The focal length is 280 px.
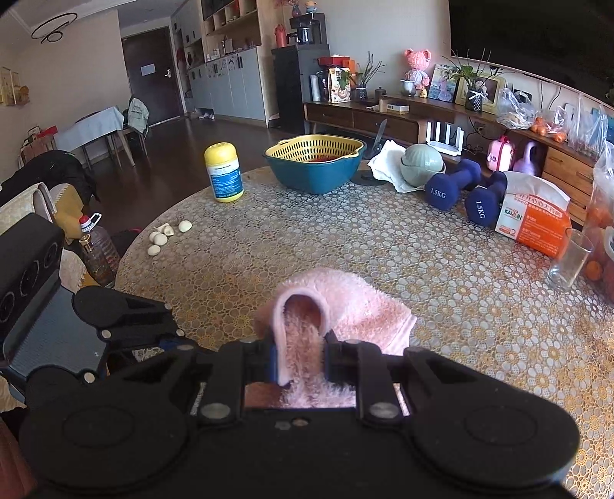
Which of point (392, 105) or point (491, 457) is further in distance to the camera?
point (392, 105)

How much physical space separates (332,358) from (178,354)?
5.1cm

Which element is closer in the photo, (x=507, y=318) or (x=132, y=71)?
(x=507, y=318)

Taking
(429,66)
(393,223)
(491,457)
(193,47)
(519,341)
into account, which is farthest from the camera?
(193,47)

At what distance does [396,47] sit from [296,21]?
1.09 metres

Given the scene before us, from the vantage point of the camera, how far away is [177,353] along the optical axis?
8.1 cm

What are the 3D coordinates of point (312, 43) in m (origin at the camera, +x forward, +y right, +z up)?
(2.071, 0.101, 2.000)

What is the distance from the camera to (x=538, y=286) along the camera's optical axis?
0.969 ft

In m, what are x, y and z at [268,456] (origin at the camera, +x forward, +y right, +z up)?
(0.044, -0.006, -0.037)

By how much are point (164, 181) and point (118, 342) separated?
2.35 meters

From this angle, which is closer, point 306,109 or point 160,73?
point 306,109

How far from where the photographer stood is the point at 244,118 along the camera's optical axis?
10.795ft

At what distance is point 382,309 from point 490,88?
6.432 feet

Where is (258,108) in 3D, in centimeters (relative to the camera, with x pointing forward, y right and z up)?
(293.3, -48.6, 175.2)

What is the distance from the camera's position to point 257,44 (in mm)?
2523

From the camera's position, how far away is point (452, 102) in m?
1.53

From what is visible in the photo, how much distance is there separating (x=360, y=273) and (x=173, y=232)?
336 mm

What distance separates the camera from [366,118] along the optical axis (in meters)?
1.90

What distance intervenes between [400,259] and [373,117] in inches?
72.29

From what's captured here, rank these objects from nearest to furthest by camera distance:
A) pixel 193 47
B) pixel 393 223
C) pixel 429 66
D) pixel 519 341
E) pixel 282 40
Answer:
pixel 519 341 → pixel 393 223 → pixel 429 66 → pixel 282 40 → pixel 193 47

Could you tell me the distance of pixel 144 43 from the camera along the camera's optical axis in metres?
3.38

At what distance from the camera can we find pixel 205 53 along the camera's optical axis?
3.33 m

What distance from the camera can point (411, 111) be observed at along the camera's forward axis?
167.3cm
